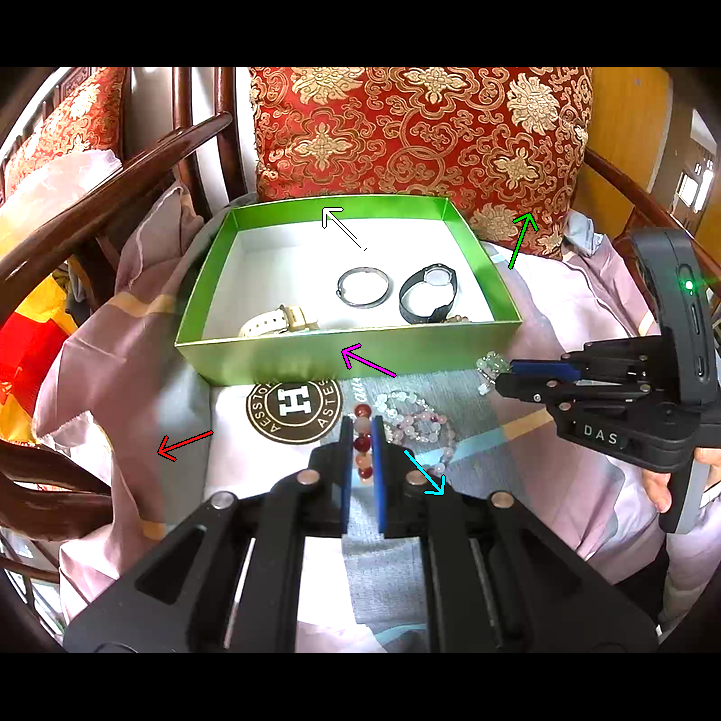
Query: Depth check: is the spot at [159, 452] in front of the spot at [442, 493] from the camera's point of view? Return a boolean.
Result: false
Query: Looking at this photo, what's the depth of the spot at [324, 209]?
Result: 30.0 cm
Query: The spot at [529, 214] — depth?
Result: 28.1 cm
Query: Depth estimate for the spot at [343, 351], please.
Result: 20.4 cm
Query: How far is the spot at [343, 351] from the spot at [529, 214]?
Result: 30.9 cm
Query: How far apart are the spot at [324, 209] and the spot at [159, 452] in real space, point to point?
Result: 30.9 cm
